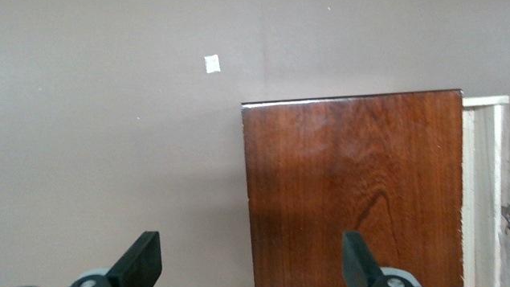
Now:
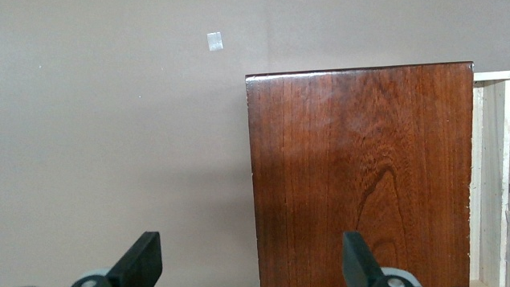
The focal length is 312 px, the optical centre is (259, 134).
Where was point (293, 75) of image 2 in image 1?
[288, 104]
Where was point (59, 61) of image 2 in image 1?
[59, 83]
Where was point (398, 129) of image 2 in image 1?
[391, 154]
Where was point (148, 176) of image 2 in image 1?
[146, 196]
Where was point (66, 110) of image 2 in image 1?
[65, 131]
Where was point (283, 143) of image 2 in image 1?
[279, 169]
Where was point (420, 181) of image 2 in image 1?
[413, 205]
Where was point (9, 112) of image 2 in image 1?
[9, 134]
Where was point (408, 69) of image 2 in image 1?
[399, 97]
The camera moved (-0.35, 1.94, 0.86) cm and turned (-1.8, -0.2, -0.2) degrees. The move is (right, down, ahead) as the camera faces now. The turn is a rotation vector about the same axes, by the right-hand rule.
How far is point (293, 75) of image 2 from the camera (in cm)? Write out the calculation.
Match in image 1: (288, 104)
Lens distortion: small
With the camera's turn undone = (288, 104) rotated by (1.8, 0.2, 0.2) degrees = (289, 94)
Shift in y = 94 - 75 = 19 px
Pixels from centre = 94 - 134 = -40 px
Depth = (focal length * move down - pixels from centre * move ahead) / shift = (312 * 1.94 - (-40) * 0.86) / 19 = (605.28 - (-34.4)) / 19 = 639.68 / 19 = 33.7 cm
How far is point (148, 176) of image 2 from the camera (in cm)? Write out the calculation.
Match in image 1: (146, 196)
Lens distortion: small
With the camera's turn undone = (146, 196) rotated by (1.8, 0.2, 0.2) degrees = (148, 185)
Shift in y = 185 - 176 = 9 px, too small to triangulate
Depth by eye ≈ 57.1 cm
